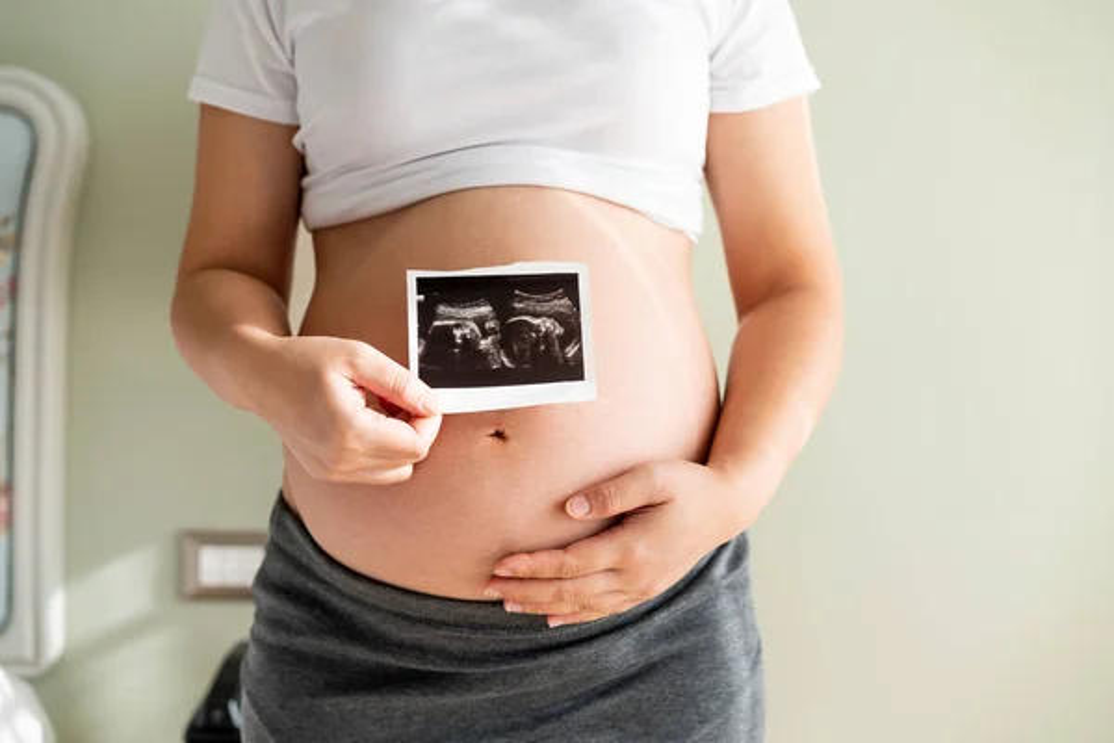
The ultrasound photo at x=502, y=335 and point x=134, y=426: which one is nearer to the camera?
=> ultrasound photo at x=502, y=335
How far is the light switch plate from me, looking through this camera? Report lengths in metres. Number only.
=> 1.27
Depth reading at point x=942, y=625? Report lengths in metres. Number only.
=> 1.25
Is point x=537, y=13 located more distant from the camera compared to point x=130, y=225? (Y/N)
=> N
